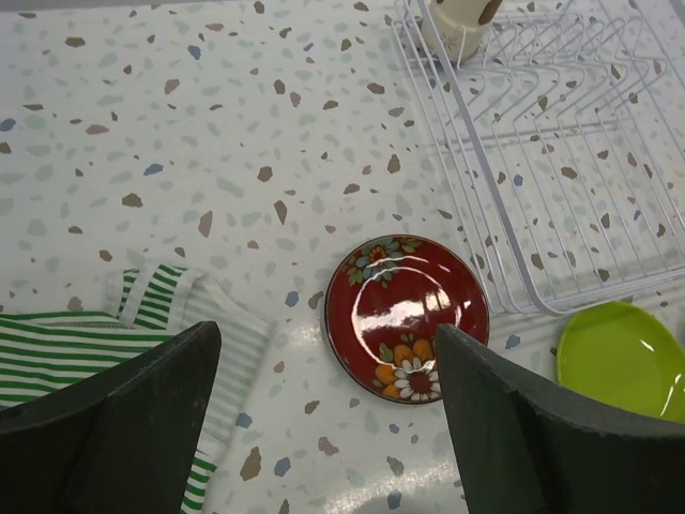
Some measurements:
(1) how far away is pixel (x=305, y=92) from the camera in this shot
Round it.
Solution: 47 cm
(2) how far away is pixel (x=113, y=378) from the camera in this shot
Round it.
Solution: 9 cm
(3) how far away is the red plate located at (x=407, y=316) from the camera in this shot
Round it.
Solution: 40 cm
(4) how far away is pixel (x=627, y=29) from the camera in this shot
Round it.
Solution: 60 cm
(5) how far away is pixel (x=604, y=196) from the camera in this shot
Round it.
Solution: 50 cm
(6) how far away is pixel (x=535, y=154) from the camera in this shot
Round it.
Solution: 50 cm
